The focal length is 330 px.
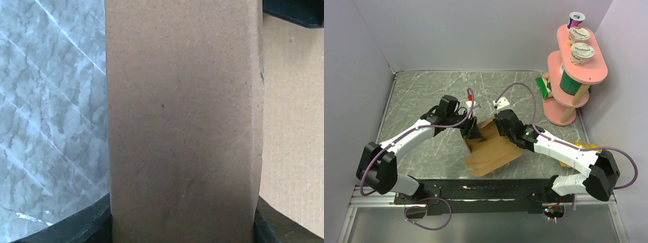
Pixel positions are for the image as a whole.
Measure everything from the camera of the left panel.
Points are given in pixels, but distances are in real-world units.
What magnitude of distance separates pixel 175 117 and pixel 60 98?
0.709 feet

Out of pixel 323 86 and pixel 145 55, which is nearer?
pixel 145 55

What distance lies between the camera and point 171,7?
3.80 inches

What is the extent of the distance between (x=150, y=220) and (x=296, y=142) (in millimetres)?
124

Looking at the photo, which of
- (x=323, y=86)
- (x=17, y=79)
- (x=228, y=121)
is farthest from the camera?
(x=17, y=79)

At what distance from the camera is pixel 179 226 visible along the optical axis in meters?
0.096

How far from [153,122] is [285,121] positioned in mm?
118

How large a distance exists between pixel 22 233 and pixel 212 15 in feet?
0.771

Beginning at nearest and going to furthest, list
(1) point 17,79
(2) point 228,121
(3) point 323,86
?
(2) point 228,121 < (3) point 323,86 < (1) point 17,79

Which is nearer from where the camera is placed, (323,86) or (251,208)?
(251,208)

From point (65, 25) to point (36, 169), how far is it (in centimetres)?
12.8

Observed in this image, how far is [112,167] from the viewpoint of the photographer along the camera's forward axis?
101 millimetres

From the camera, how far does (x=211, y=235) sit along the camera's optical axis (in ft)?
0.307

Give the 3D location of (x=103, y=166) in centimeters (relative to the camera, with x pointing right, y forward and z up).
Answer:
(-5.0, 29.1, -3.9)

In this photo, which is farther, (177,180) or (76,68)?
(76,68)

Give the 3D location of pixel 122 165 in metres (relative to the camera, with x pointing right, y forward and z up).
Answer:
(-0.011, 0.100, -0.013)

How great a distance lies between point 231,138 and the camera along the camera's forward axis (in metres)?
0.090

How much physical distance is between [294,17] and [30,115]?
0.216 meters

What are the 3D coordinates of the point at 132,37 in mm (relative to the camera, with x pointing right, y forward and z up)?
(-8, 99, 24)

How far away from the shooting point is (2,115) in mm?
272

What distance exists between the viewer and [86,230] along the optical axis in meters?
0.089

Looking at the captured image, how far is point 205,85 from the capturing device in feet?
0.304

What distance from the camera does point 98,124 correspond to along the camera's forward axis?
0.298 metres
